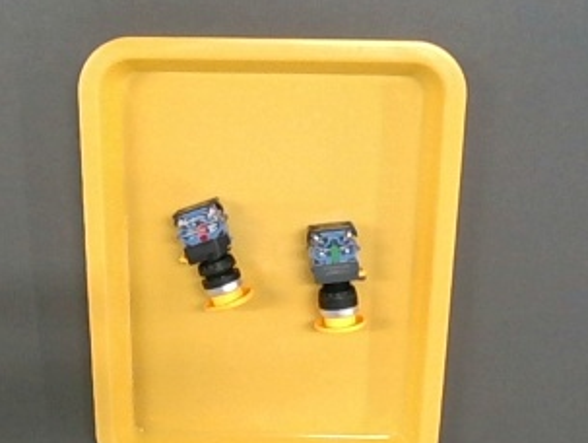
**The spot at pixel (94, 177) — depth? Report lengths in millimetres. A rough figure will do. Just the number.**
528

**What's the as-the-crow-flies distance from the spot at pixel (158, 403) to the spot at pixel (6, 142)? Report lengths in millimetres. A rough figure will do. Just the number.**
233

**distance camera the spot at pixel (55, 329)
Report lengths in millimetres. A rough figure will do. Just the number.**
579

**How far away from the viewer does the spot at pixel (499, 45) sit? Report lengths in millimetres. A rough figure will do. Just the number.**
544

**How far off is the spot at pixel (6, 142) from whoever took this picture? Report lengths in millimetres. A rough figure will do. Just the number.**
547

